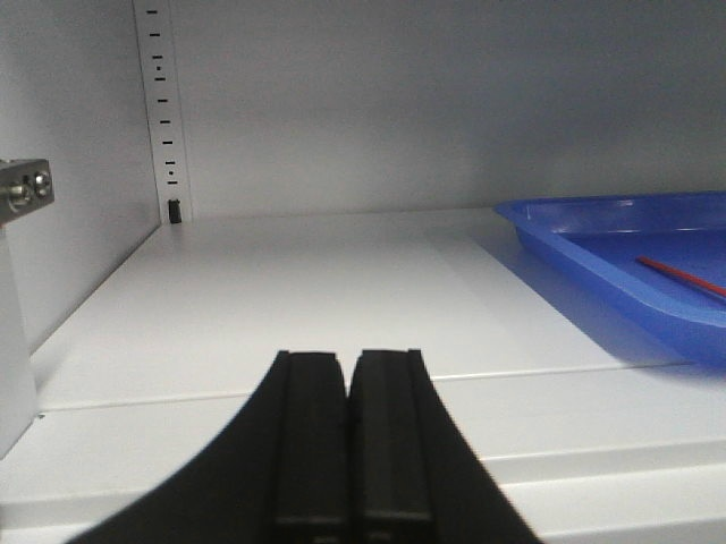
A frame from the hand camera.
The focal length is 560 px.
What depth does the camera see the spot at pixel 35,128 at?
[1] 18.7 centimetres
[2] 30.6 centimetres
2
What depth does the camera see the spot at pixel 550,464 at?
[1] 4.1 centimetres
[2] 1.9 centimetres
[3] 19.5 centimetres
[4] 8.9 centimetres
3
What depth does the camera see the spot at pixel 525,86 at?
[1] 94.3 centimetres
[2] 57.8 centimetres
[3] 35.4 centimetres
2
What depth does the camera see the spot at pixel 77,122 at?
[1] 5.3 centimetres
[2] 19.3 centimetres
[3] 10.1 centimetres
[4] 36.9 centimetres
4
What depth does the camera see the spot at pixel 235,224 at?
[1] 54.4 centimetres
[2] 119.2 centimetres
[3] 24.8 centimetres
1
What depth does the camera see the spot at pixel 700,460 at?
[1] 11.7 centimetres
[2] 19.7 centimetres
2
